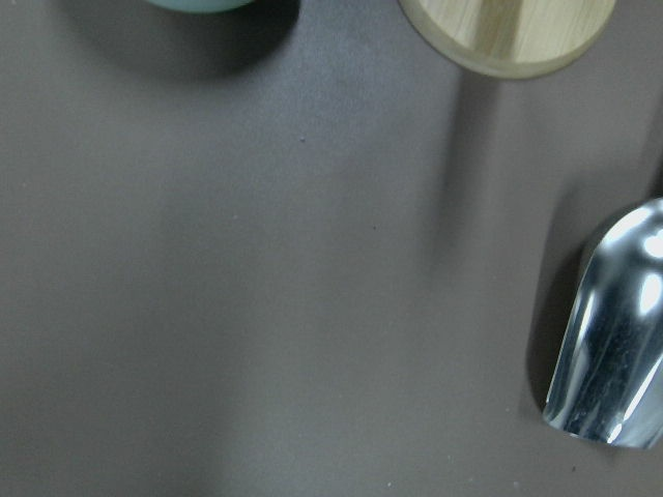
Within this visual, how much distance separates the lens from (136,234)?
260mm

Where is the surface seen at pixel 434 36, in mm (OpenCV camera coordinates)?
(61, -126, 287)

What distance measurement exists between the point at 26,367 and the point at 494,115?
11.76 inches

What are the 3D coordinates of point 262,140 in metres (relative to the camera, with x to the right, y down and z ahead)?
(-0.040, -0.061, 0.272)

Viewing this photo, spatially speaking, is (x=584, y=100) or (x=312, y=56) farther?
(x=584, y=100)

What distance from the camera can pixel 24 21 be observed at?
258mm

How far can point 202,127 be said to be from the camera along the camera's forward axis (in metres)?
0.268

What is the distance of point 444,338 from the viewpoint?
0.920ft

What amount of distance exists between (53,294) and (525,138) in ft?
0.934

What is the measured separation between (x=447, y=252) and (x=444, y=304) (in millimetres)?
31

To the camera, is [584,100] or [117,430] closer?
[117,430]

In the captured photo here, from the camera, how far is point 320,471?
0.266 m

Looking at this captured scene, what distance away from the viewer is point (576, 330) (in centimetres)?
26.4

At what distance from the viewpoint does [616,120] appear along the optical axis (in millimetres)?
304

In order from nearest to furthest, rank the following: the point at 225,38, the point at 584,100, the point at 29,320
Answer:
the point at 29,320 → the point at 225,38 → the point at 584,100

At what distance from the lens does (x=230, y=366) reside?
263mm

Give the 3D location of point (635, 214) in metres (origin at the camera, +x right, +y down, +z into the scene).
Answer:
(0.169, -0.018, 0.267)

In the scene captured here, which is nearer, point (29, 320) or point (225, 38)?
point (29, 320)

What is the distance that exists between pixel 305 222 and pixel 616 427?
8.41 inches

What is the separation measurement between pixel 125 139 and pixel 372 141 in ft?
0.452

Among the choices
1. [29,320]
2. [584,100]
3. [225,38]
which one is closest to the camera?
[29,320]

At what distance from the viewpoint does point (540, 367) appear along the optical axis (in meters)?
0.287

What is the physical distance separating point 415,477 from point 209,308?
15.2 cm
